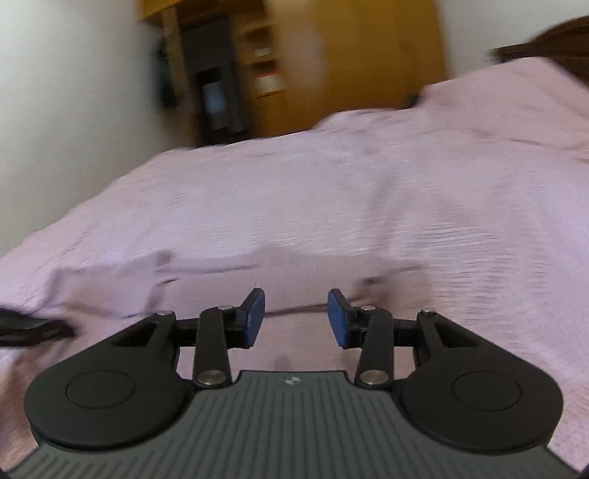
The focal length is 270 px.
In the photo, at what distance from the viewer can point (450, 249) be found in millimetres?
274

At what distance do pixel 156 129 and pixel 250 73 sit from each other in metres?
1.244

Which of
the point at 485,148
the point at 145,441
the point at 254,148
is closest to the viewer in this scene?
the point at 145,441

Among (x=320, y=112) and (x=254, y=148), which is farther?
(x=320, y=112)

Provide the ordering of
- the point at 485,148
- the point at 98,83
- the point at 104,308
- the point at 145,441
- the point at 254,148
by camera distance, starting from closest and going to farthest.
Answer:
the point at 145,441 < the point at 104,308 < the point at 485,148 < the point at 254,148 < the point at 98,83

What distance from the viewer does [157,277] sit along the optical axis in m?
0.320

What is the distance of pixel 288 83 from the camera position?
7.629 feet

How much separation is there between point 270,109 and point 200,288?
2.594 m

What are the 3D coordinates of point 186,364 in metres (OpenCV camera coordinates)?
(-0.082, 0.097, 0.178)

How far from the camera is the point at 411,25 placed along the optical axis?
1.811 metres

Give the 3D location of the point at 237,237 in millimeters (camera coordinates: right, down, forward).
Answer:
(-87, 3, 404)

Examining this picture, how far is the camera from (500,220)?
0.959 ft

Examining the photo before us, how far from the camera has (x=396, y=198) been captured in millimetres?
404

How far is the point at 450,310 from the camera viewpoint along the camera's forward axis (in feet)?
0.653

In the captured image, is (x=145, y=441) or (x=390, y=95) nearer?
(x=145, y=441)

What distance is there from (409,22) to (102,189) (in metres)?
3.140

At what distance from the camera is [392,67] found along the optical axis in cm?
205.5

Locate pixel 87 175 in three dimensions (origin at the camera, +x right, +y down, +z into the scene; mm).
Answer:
(-1723, -489, 1750)

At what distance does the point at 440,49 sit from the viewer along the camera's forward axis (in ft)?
6.094

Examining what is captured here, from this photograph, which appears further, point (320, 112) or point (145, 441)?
point (320, 112)

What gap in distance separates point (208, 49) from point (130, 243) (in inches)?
162.10

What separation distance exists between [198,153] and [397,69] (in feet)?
6.459

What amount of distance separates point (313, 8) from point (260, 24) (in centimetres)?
81.0
